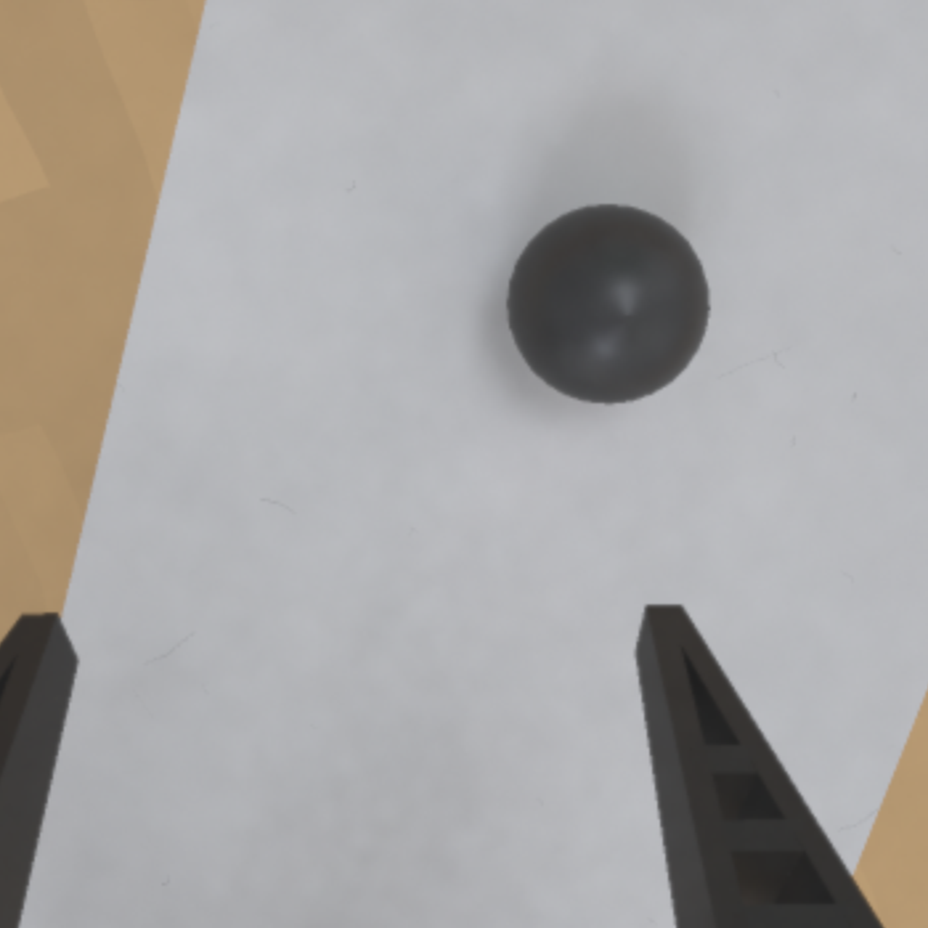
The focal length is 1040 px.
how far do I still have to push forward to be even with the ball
The ball is 8.4 centimetres ahead.
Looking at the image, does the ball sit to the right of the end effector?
yep
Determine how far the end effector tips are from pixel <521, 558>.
It's 13.3 centimetres.
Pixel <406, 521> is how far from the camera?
25.4 centimetres, roughly.
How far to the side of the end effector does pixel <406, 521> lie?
0.4 centimetres right or so.
